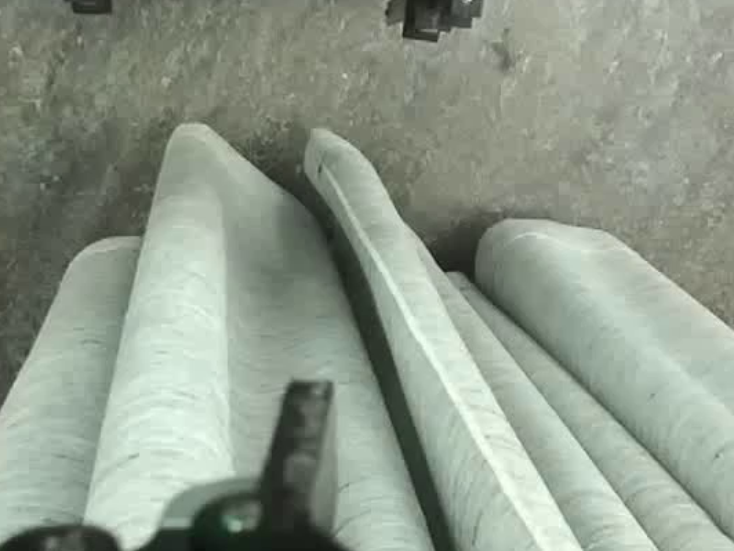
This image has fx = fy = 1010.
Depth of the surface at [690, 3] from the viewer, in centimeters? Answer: 135.0 cm, roughly.
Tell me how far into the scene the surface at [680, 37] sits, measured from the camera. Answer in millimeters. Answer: Estimated at 1358 mm.
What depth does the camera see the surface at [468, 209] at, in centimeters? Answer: About 138.3 cm.
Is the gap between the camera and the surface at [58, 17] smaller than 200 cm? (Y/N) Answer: Y
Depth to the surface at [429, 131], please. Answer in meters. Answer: The depth is 1.360 m.
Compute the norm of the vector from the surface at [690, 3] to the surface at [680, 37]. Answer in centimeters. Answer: Best guess: 4.7 cm.
